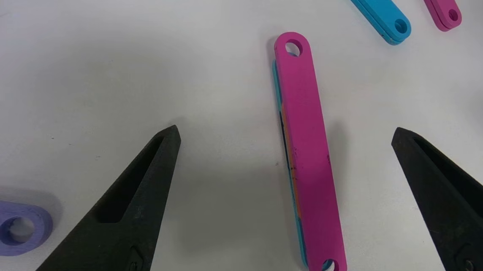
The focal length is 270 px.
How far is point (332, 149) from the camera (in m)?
0.15
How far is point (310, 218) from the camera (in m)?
0.13
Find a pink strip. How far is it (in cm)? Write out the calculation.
Position in the image: (316, 197)
Opposite edges: (292, 162), (329, 156)
Span in pixels = √((329 − 292)² + (162 − 156)²) = 37 px
Real span ≈ 2.0 cm
Distance = focal length × real span / span in pixels = 270 × 2.0 / 37 = 14.6 cm
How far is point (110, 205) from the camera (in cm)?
8.0
